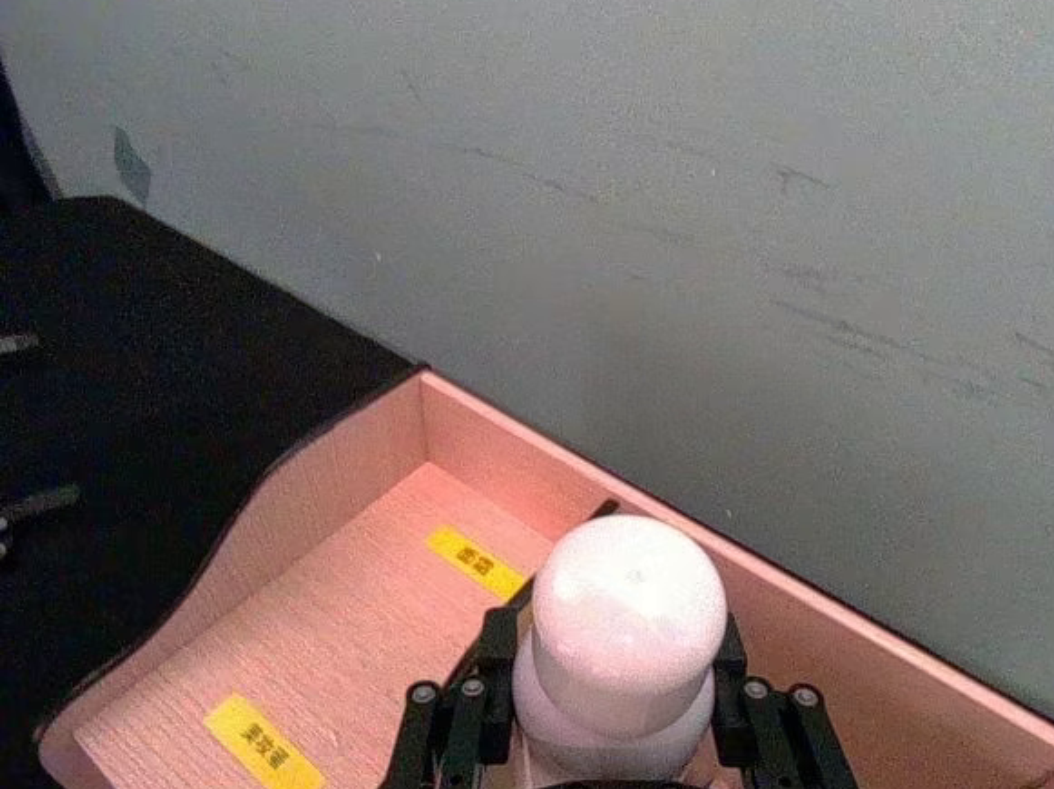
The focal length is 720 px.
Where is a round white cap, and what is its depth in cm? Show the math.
Position in the image: (626, 597)
Edges: (579, 722), (665, 524)
Size in the image = √((665 - 579)² + (722 - 524)²) = 216 px
Physical size ≈ 3.7 cm
Distance from the camera = focal length × physical size / size in the image = 720 × 3.7 / 216 = 12.3 cm
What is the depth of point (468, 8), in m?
0.348
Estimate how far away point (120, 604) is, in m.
0.374
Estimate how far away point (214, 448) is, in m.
0.462
